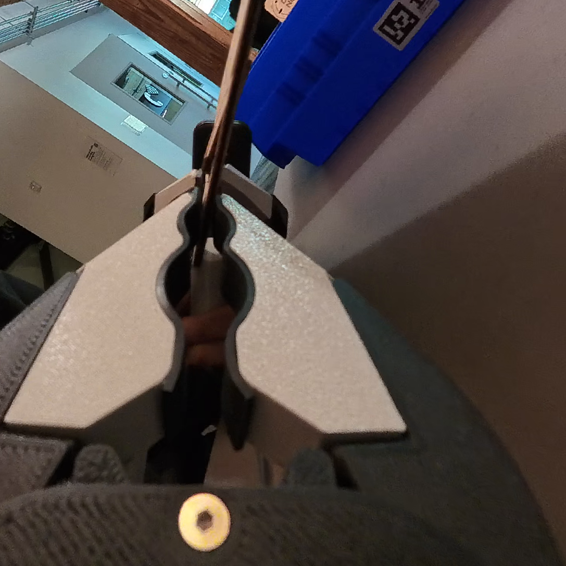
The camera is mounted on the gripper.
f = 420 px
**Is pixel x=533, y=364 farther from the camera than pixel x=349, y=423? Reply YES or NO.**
YES.

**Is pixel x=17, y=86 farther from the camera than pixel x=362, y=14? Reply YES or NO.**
YES.

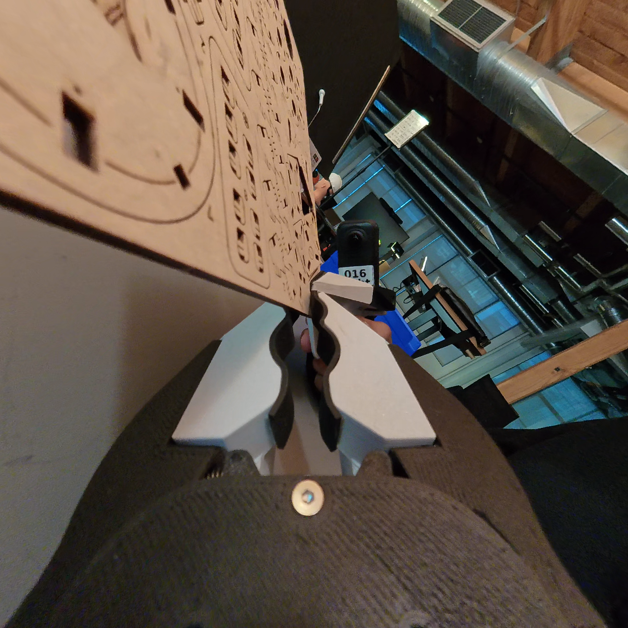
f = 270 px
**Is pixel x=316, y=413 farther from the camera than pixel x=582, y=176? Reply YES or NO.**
NO.

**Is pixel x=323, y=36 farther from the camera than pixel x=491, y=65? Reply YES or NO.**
NO.

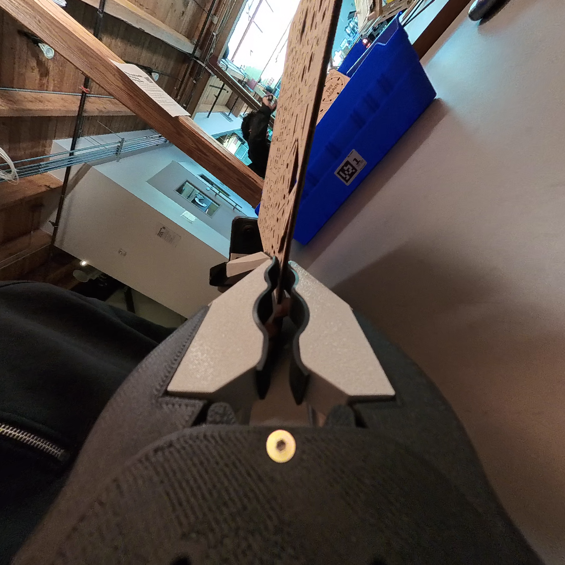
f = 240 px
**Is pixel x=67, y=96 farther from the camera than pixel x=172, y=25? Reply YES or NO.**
NO.

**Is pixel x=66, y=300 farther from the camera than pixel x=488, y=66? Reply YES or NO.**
YES.

